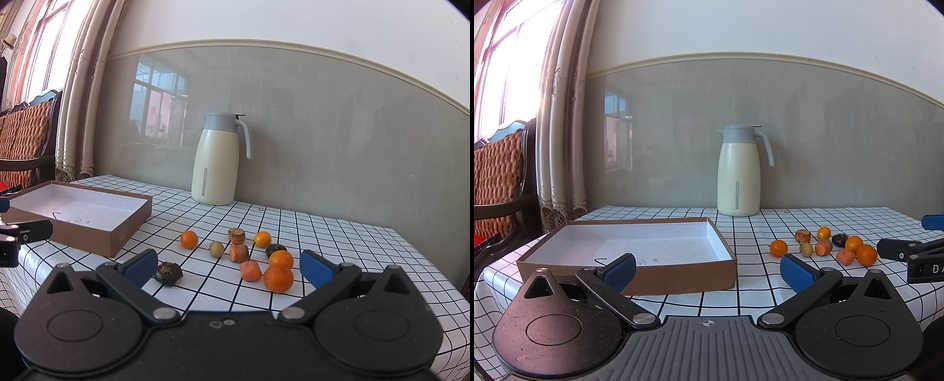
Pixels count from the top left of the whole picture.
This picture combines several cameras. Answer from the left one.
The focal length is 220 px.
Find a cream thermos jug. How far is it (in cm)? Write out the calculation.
Position in the image: (214, 164)
Edges: (214, 205), (231, 113)
Apparent size = √((231 - 214)² + (205 - 113)²) = 94 px
Real size ≈ 27.7 cm
Distance = focal length × real size / apparent size = 220 × 27.7 / 94 = 64.8 cm
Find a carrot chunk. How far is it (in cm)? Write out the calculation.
Position in the image: (249, 271)
Edges: (246, 260), (253, 282)
Apparent size = √((253 - 246)² + (282 - 260)²) = 23 px
Real size ≈ 3.4 cm
Distance = focal length × real size / apparent size = 220 × 3.4 / 23 = 32.5 cm
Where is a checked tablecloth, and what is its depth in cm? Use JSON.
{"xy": [323, 235], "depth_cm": 53.0}
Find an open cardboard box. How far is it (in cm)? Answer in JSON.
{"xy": [117, 235], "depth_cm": 31.6}
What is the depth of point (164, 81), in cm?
72.9
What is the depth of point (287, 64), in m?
0.619
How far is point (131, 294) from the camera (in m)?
0.064
